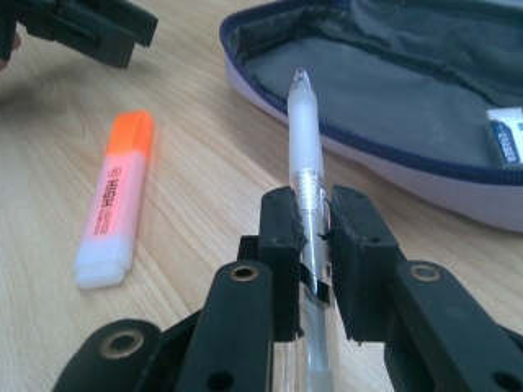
- Judging from the image, how far is the point at (x=231, y=285) from the pen at (x=306, y=154) (cm)? Just the number.
= 4.8
- Judging from the image, how far is the eraser at (x=514, y=139) from the point at (x=195, y=44) (cm)? Just the number.
= 25.7
- Judging from the image, how far is the point at (x=80, y=175) from the point at (x=453, y=126) (cm)? Just the number.
= 22.4
